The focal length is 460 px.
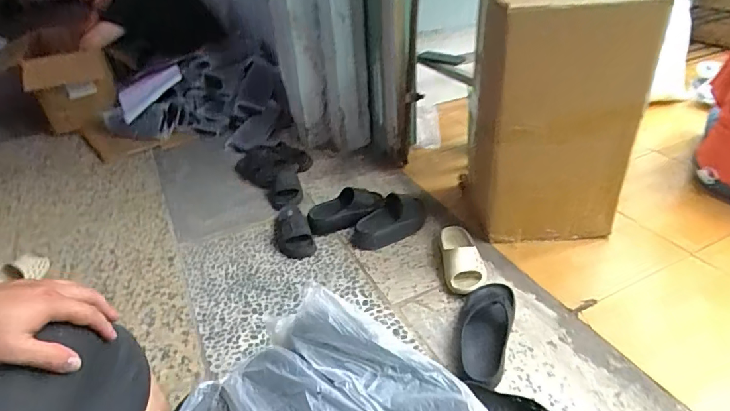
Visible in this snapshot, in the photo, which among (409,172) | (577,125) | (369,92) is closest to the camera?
(577,125)

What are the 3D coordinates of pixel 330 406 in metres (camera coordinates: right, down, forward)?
(-0.042, 0.250, 0.575)

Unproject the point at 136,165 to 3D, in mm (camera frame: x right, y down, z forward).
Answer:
(-767, -134, 1553)

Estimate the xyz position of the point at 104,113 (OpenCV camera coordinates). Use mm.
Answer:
(-925, -326, 1644)

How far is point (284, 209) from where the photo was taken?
4.378 feet

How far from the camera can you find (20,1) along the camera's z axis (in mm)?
2240

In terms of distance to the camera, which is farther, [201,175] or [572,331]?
[201,175]

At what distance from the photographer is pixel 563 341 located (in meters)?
0.94

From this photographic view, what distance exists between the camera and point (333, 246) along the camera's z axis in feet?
4.05

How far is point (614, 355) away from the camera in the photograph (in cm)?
90.3

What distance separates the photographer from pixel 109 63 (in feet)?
5.59

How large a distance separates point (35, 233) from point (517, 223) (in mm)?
1368

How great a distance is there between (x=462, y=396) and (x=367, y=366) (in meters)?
0.13

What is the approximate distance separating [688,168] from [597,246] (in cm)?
57.8

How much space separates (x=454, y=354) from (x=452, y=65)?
0.86m

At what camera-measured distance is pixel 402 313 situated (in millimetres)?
1055

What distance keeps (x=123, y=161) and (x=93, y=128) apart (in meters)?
0.24

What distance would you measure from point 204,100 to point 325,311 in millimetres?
1345

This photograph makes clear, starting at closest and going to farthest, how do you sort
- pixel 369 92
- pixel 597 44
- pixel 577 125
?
1. pixel 597 44
2. pixel 577 125
3. pixel 369 92

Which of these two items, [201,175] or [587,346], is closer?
[587,346]

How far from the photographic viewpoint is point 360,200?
124.7 cm

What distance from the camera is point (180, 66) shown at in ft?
5.41

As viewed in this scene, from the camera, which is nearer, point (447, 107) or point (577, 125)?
point (577, 125)
